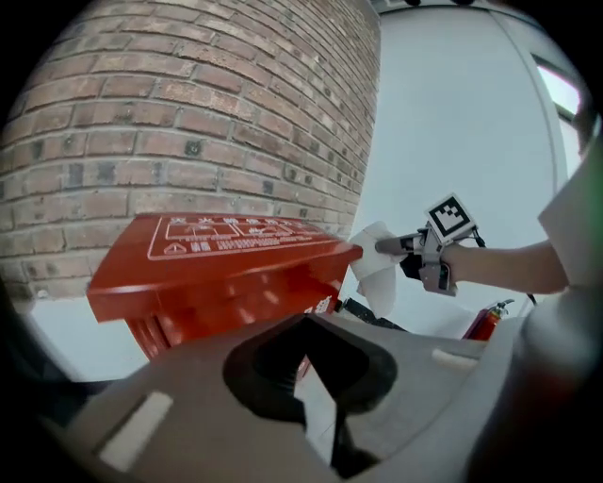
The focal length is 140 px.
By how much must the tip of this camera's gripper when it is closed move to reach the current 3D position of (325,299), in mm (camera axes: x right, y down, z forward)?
(33, 52, 145)

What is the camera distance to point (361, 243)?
316mm

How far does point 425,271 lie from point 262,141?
18.31 inches

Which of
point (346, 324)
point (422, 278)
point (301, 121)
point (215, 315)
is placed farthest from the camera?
point (301, 121)

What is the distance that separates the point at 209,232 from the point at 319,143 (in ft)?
1.593

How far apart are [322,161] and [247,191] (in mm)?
312

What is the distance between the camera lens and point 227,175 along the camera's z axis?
29.5 centimetres

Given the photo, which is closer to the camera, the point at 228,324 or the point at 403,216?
the point at 228,324

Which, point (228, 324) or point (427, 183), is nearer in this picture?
point (228, 324)

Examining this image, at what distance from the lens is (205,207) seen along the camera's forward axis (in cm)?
28.5

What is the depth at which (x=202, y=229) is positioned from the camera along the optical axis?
0.153 meters

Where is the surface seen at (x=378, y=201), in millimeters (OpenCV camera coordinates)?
(419, -236, 732)

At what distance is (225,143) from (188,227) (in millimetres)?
240

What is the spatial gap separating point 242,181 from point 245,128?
132 millimetres

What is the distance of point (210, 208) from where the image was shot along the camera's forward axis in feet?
0.963

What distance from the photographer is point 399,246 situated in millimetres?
246

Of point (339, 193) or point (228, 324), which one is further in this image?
point (339, 193)

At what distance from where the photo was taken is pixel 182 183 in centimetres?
23.2

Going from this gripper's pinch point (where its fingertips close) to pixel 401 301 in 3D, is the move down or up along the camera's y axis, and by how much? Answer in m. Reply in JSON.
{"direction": "down", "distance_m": 0.254}

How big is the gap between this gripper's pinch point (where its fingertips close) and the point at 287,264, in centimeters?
5.1

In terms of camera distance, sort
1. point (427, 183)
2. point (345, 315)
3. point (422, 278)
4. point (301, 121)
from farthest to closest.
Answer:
point (345, 315), point (427, 183), point (301, 121), point (422, 278)

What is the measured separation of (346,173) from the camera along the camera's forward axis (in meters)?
0.615

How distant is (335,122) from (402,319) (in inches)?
39.17

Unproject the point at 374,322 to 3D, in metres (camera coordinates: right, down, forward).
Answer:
(0.419, 0.468, 0.731)

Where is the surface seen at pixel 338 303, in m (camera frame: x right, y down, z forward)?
(0.212, 0.365, 0.813)

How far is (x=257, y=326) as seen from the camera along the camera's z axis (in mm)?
79

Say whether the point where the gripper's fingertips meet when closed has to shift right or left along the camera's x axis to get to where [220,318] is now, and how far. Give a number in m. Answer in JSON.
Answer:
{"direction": "left", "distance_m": 0.084}
